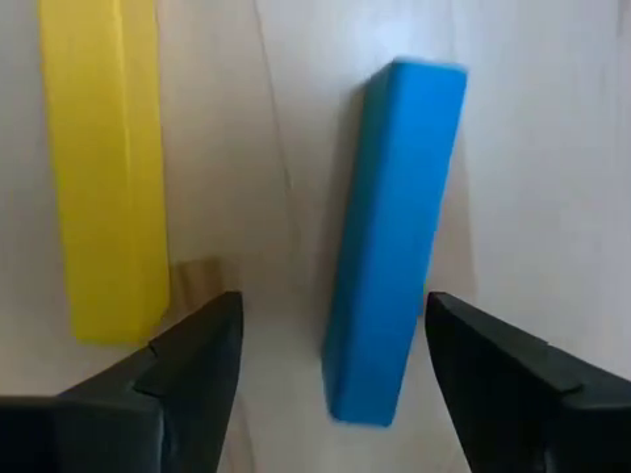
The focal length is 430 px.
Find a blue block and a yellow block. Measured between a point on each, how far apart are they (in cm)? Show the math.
Blue block: pixel (416, 90), depth: about 7.8 cm
Yellow block: pixel (97, 32), depth: about 7.4 cm
Gap across the image: about 5.8 cm
Depth gap = 7.8 - 7.4 = 0.4 cm
Distance = sqrt(gap across the image^2 + depth gap^2) = sqrt(5.8^2 + 0.4^2) = 5.8 cm
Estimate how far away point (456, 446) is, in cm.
12.2
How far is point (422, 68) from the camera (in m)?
0.077
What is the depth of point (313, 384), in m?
0.117
